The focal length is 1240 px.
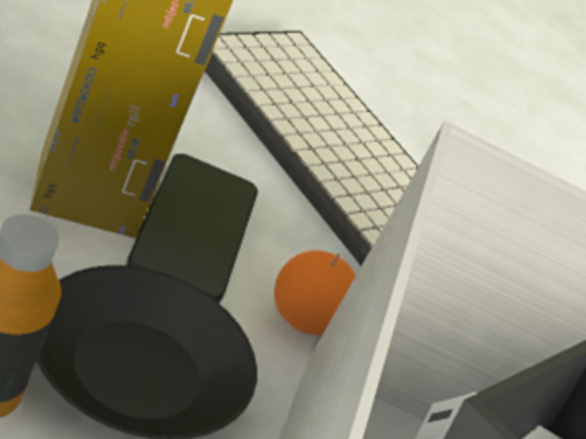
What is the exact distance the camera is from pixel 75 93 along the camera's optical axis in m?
0.81

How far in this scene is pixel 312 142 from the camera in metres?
1.04

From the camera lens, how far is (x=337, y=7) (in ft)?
4.16

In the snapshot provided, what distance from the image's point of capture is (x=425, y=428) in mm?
704

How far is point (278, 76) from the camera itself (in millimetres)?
1093

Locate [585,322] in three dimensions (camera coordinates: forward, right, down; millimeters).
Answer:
(780, 187, 66)

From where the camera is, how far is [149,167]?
85.2 centimetres

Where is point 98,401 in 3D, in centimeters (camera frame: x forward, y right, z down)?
(76.3, -11.7, 11.0)

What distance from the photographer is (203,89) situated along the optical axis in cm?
106.5

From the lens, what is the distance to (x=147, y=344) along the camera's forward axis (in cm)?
81.5

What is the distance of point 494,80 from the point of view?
4.216ft
